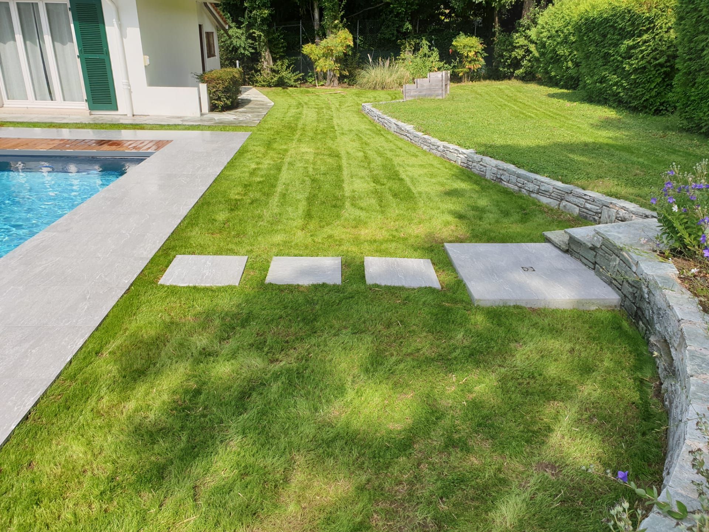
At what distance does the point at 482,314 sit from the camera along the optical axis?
3.64m

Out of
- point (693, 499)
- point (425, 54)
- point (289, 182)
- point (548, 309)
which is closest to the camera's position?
point (693, 499)

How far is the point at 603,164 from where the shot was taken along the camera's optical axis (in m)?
6.79

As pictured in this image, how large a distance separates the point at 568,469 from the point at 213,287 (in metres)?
2.78

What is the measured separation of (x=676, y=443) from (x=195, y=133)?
9.68 meters

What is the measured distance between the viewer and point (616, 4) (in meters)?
11.1

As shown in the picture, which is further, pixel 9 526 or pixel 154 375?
pixel 154 375

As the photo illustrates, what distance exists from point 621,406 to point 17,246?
5506mm

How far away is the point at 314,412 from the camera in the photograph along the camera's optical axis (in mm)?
2689

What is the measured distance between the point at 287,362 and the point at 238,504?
1.02m

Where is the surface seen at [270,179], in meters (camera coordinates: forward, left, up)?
(7.03, 1.18, 1.21)

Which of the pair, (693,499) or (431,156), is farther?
(431,156)

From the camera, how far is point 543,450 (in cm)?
247

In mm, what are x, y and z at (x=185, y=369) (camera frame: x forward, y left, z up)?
(2992, 1006, -618)

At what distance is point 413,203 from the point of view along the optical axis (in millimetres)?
6152

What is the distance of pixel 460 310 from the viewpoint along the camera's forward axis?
370cm

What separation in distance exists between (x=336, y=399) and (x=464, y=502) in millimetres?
879

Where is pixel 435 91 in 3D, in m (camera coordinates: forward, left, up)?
(14.19, -2.30, 4.93)

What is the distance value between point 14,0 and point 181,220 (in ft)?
31.6

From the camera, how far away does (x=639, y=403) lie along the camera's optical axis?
2801 mm

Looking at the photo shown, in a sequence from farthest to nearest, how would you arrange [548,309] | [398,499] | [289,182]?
[289,182] → [548,309] → [398,499]

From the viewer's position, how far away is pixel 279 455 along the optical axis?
241cm

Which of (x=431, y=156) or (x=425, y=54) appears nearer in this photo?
(x=431, y=156)
